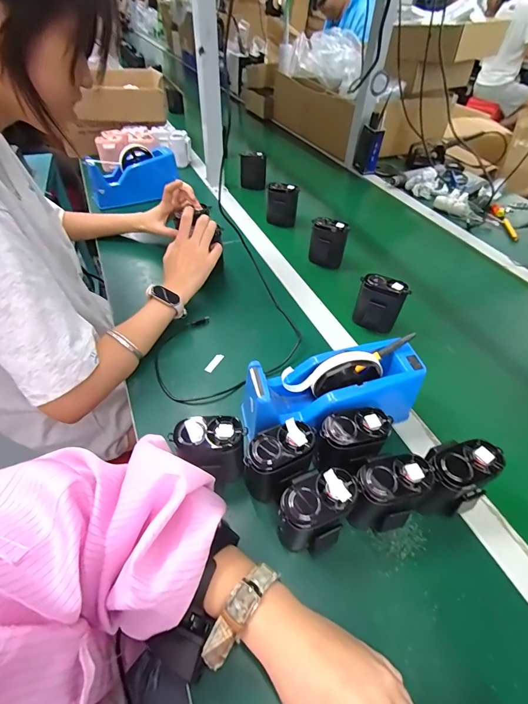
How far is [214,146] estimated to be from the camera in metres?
0.86

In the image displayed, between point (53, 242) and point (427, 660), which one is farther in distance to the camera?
point (53, 242)

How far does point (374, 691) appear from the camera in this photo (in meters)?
0.22

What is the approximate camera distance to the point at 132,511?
0.845 feet

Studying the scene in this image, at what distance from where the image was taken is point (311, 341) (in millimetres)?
525

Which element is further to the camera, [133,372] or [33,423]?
[33,423]

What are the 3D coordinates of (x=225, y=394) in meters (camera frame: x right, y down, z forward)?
(-0.052, 0.057, 0.459)

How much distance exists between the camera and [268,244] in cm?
73.2

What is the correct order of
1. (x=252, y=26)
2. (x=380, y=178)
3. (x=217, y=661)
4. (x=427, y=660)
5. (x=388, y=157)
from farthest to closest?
1. (x=252, y=26)
2. (x=388, y=157)
3. (x=380, y=178)
4. (x=427, y=660)
5. (x=217, y=661)

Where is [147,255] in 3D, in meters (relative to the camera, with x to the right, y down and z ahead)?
(-0.289, -0.239, 0.840)

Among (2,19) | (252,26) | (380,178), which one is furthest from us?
(252,26)

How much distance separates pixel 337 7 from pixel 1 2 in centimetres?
216.1

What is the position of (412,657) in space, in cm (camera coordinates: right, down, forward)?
(12.3, 25.3, 27.9)

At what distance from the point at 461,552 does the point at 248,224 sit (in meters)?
0.71

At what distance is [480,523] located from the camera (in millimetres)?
355

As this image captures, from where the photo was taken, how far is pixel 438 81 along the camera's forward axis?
877 mm

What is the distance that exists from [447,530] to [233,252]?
1.809 ft

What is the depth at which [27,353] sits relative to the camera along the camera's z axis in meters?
0.36

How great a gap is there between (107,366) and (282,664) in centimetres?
34.3

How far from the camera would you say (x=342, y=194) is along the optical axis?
112.8cm

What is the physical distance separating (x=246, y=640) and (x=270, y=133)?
1.71 m

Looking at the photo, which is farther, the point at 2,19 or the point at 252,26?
the point at 252,26

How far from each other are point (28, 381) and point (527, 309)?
83.2 cm
